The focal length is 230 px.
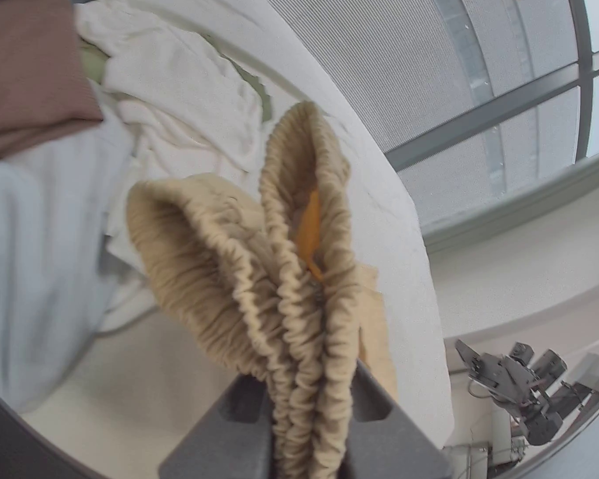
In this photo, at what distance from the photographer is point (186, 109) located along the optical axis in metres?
0.158

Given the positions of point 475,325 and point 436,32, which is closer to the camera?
point 436,32

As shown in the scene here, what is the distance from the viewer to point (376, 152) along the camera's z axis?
39.53 inches

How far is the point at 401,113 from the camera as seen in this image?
1.156 meters

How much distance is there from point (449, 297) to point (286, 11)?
2252 mm

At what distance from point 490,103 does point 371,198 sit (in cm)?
121.8

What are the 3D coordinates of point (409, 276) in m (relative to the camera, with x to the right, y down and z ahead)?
(0.376, 0.132, 0.731)

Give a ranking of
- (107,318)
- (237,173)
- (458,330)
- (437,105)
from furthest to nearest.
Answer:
(458,330)
(437,105)
(237,173)
(107,318)

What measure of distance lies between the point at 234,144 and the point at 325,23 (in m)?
1.096

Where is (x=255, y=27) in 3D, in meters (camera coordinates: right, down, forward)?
(-0.110, -0.518, 0.413)

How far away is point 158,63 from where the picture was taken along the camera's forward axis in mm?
146

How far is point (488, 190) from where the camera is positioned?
138.7 centimetres

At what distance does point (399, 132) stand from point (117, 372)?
1.570m

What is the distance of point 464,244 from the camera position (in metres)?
1.717

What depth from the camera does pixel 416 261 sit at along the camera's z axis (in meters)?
0.911

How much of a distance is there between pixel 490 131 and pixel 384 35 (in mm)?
863

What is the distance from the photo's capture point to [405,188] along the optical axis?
1.433 metres

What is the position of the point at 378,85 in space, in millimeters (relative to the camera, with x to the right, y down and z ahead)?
(432, -827, 1026)

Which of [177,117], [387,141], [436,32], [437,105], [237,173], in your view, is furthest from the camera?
[387,141]

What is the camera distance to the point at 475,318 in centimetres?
150.9

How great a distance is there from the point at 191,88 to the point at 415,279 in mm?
870

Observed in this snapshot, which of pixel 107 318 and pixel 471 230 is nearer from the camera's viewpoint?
pixel 107 318
